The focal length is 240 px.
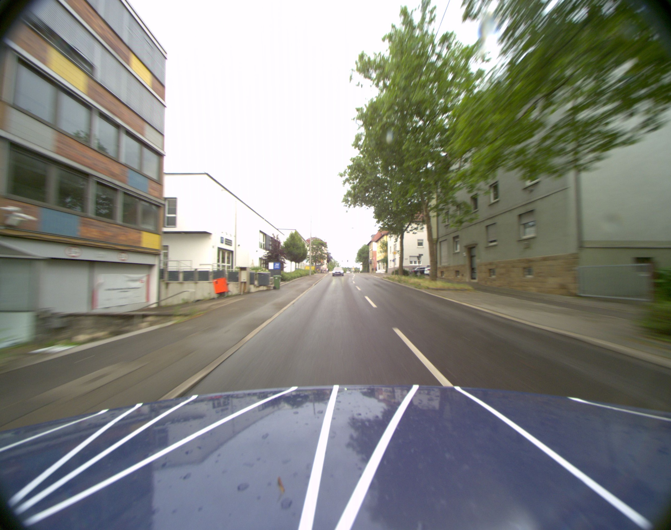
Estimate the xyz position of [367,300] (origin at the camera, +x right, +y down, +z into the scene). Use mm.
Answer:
(1491, 1544, 11243)

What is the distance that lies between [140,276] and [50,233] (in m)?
5.35

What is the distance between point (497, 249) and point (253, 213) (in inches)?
1112

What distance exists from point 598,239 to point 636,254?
73.2 inches

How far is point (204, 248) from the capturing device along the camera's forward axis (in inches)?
897

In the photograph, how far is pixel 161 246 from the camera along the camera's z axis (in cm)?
1543

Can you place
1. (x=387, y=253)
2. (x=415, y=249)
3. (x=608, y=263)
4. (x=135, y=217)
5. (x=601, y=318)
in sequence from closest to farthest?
(x=601, y=318) < (x=608, y=263) < (x=135, y=217) < (x=415, y=249) < (x=387, y=253)

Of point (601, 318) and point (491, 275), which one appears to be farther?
point (491, 275)

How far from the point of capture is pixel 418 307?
922 cm

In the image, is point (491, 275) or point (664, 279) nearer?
point (664, 279)

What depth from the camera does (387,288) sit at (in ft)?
52.7

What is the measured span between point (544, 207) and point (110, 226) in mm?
23132

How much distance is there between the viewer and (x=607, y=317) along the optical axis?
7424 millimetres

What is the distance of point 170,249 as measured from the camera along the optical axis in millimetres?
21725

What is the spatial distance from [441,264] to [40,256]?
96.2 ft

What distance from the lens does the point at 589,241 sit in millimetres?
11570

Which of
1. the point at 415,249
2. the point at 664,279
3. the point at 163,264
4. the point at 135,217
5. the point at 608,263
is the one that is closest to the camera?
the point at 664,279

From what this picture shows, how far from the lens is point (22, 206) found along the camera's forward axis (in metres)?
8.62

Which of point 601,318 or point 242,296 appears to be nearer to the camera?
point 601,318

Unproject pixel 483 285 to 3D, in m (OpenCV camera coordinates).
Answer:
(11.62, 1.41, 18.61)

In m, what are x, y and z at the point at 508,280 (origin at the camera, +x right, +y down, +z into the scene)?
(11.54, 0.90, 15.80)

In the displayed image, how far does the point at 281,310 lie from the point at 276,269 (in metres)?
13.1

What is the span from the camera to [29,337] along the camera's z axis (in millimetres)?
7605
